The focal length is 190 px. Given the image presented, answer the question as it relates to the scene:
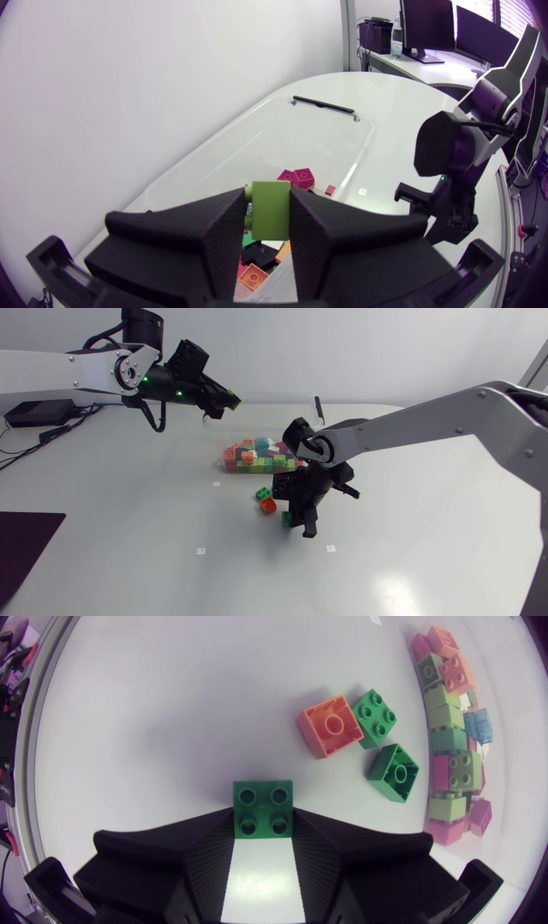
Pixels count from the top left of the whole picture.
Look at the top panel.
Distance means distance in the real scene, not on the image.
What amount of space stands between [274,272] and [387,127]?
0.524m

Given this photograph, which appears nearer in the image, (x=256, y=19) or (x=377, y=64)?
(x=256, y=19)

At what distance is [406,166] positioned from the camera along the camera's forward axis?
14.49 inches

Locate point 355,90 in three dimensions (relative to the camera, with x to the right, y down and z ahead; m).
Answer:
(0.356, -0.196, 0.696)

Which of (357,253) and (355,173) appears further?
(355,173)

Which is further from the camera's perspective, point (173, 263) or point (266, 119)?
point (266, 119)

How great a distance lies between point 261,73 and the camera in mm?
723

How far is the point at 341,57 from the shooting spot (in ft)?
4.301

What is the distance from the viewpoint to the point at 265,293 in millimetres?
107

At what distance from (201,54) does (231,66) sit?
124 mm

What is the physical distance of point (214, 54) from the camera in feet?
1.748

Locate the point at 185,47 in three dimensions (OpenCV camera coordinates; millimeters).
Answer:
(-218, -249, 451)

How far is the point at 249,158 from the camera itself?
0.320 metres

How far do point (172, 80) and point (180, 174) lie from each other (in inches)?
12.88

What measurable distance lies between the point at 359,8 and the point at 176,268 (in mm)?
2171

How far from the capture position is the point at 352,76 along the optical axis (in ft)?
2.648

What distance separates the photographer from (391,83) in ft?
2.328
